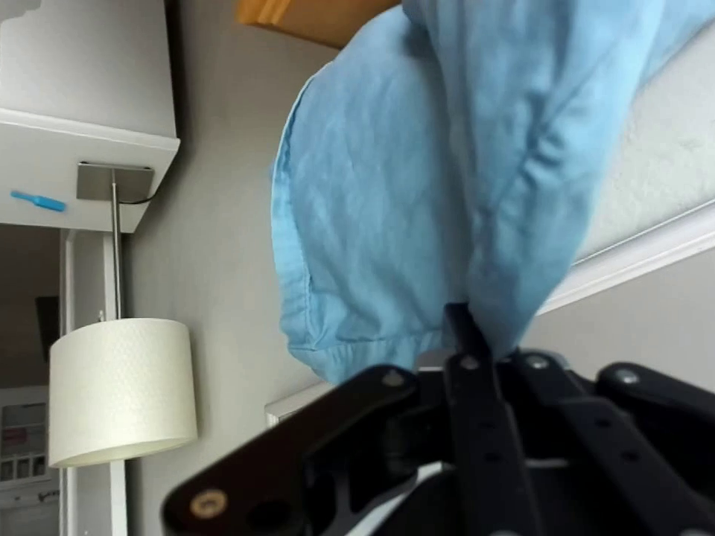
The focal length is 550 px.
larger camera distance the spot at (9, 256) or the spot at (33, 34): The spot at (9, 256)
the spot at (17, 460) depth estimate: 4.03 m
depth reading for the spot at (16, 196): 1.19 m
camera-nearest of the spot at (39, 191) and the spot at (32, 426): The spot at (39, 191)
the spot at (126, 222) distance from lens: 1.36 m
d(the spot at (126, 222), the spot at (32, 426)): 3.60 m
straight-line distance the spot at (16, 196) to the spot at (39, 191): 0.05 m
